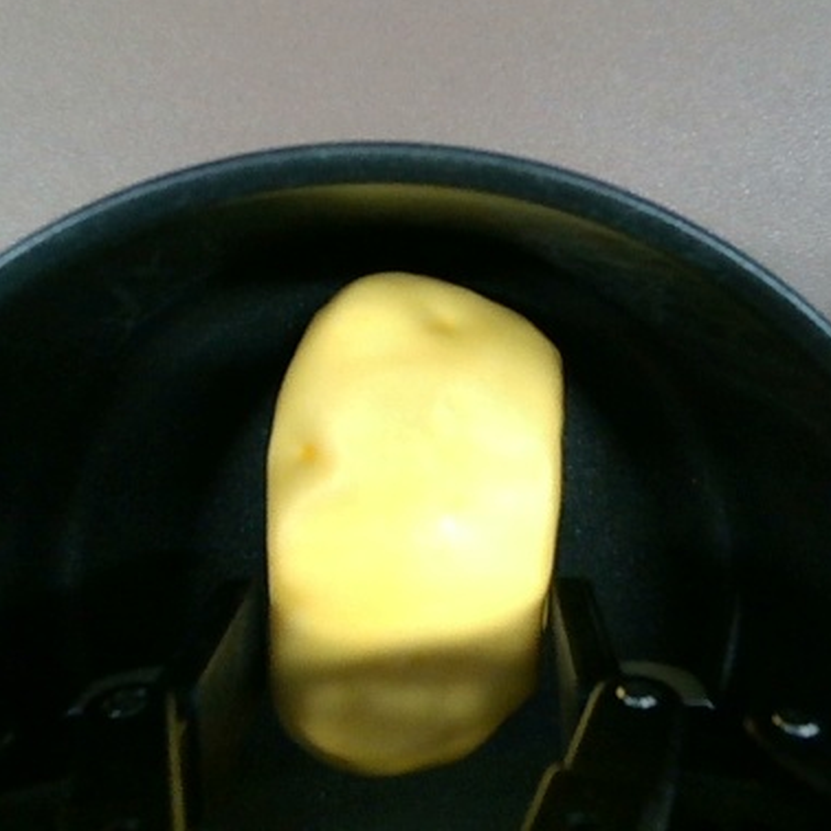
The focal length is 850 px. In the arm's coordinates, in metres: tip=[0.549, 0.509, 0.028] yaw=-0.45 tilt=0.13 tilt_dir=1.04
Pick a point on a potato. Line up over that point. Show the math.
Potato: at (412, 504)
Spot straight below the gripper: (404, 616)
Gap right in the image ≈ 0.003 m
Gap up in the image ≈ 0.028 m
Image right, in the arm's axes = (cos(yaw), sin(yaw)) = (cos(-0.45), sin(-0.45)) = (0.900, -0.435)
Image up, in the arm's axes = (-sin(yaw), cos(yaw)) = (0.435, 0.900)
Move = gap right * image right + gap up * image up = 0.003 * (0.900, -0.435) + 0.028 * (0.435, 0.900) = (0.015, 0.024) m
Goal = tip + move = (0.549, 0.509) + (0.015, 0.024) = (0.564, 0.533) m
Distance to move = sqrt(0.015^2 + 0.024^2) = 0.028 m
Already lined up (within 0.02 m)? 0.028 >= 0.02, so no
